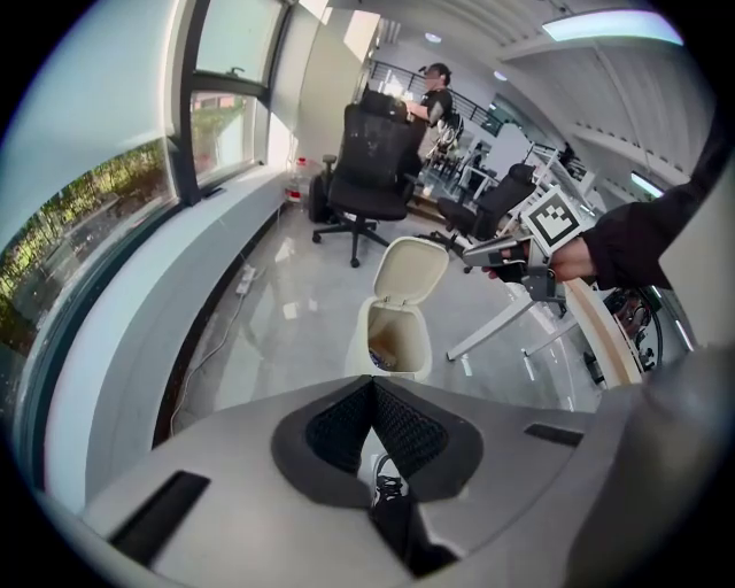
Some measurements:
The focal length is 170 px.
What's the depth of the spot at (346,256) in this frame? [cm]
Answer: The camera is 124.4 centimeters from the spot at (346,256).
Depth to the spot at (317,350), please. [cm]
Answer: Somewhere near 76.6 centimeters.
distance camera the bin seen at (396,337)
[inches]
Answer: 26.2 inches.
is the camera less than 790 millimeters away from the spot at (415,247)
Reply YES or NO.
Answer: YES
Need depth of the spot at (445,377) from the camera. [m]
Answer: The camera is 0.845 meters from the spot at (445,377).
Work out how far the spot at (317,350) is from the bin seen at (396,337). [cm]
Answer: About 37.6 centimeters, straight-line.
